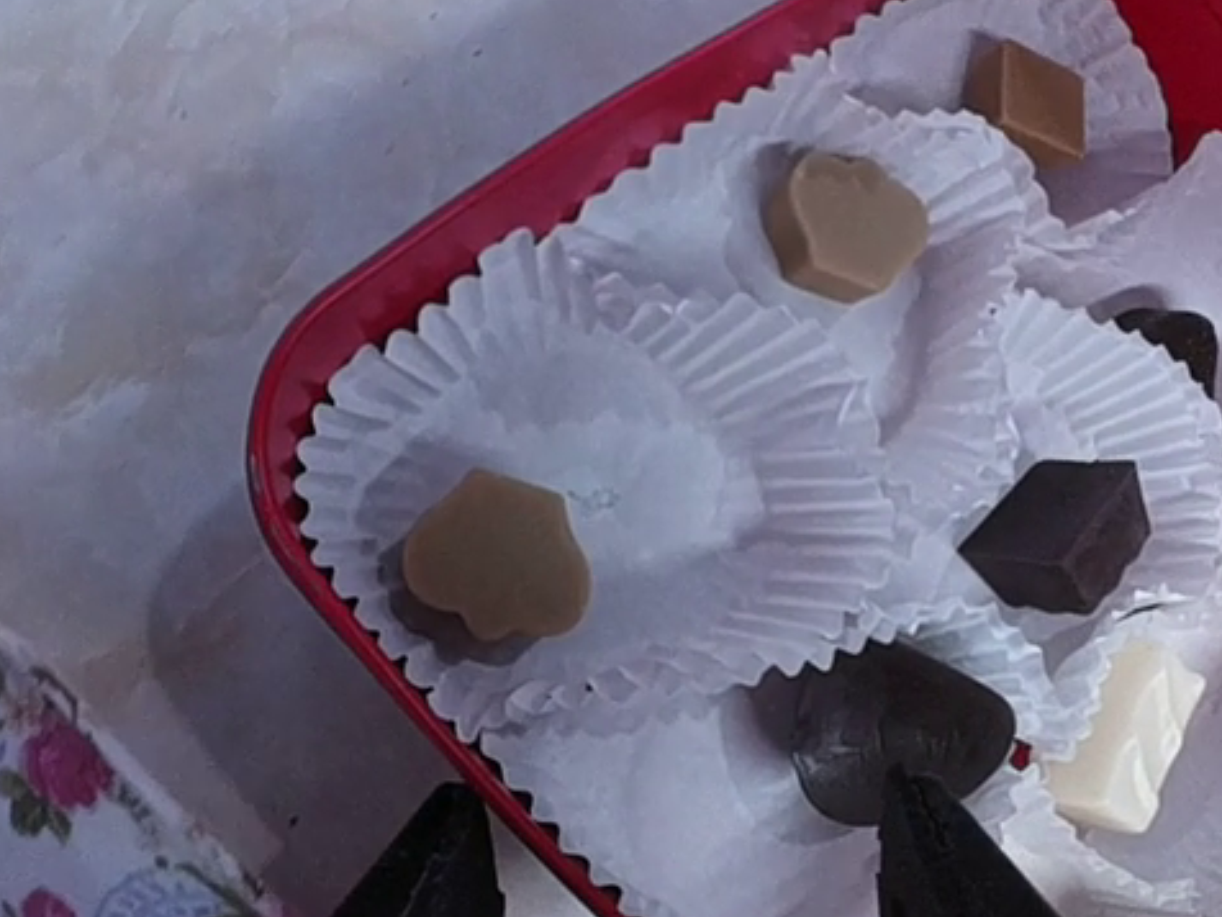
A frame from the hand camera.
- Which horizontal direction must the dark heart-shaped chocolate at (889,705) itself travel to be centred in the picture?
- Left.
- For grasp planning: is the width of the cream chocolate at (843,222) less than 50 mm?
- Yes.
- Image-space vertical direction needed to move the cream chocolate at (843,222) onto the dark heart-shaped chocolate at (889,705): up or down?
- Down.
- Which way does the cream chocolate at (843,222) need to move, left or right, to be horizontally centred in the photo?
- Left.
